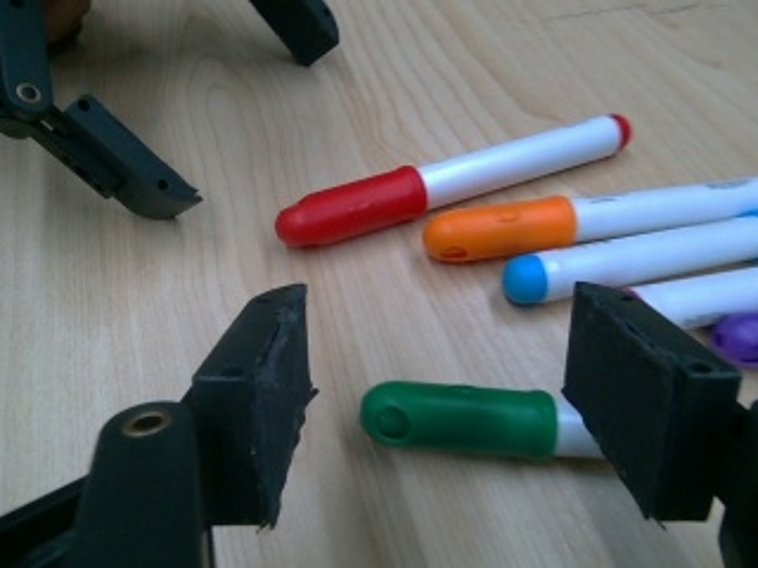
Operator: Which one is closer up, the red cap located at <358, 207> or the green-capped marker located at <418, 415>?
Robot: green-capped marker
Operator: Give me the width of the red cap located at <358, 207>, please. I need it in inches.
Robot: 0.6
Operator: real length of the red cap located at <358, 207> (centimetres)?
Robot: 4.7
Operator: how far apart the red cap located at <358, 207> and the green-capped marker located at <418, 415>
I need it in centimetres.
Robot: 6.6
